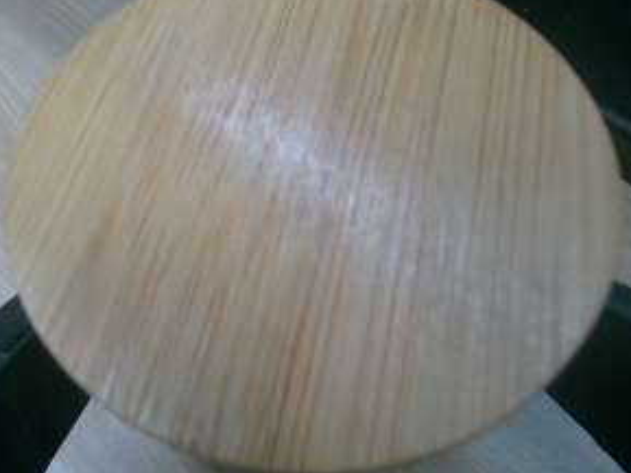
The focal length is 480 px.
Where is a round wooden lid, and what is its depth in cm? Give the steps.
Position in the image: (313, 192)
Opposite edges: (5, 232), (618, 232)
Size in pixels = 618 - 5 = 613 px
Physical size ≈ 6.2 cm
Depth = focal length * physical size / size in pixels = 480 * 6.2 / 613 = 4.9 cm
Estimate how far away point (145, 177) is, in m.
0.052
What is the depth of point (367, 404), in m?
0.042
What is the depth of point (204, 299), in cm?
4.6
